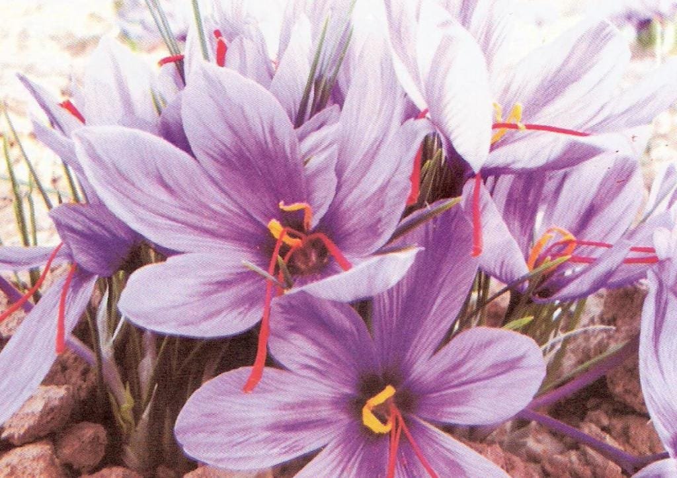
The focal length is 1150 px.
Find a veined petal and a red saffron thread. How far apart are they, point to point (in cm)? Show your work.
Veined petal: at (161, 190), depth ~ 18.4 cm
Red saffron thread: at (264, 322), depth ~ 18.0 cm
Difference across the image ~ 2.7 cm
Depth difference = 18.4 - 18.0 = 0.4 cm
Distance = sqrt(difference across the image**2 + depth difference**2) = sqrt(2.7**2 + 0.4**2) = 2.7 cm
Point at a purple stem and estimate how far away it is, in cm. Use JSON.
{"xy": [588, 441], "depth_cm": 22.3}
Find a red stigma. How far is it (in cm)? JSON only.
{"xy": [279, 291], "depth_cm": 18.7}
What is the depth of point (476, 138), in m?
0.18
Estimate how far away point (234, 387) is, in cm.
18.9
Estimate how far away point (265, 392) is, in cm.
19.1
